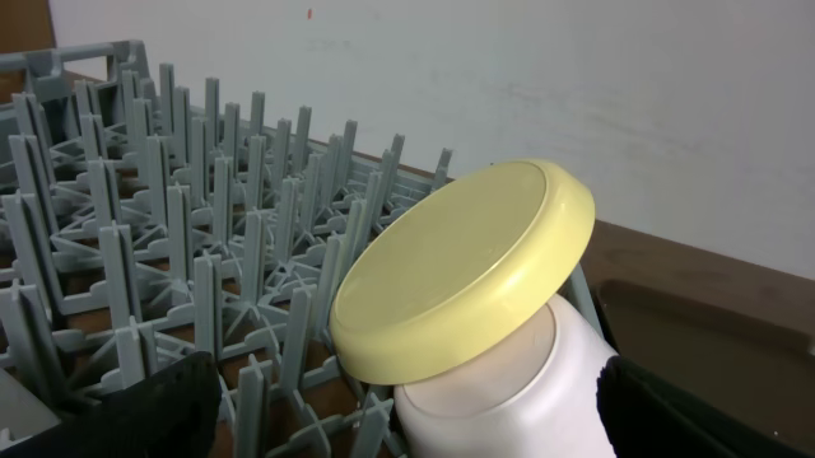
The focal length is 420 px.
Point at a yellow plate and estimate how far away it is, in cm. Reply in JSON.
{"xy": [465, 266], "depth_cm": 20.3}
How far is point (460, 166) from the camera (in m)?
0.606
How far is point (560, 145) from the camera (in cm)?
57.8
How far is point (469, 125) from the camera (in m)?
0.577
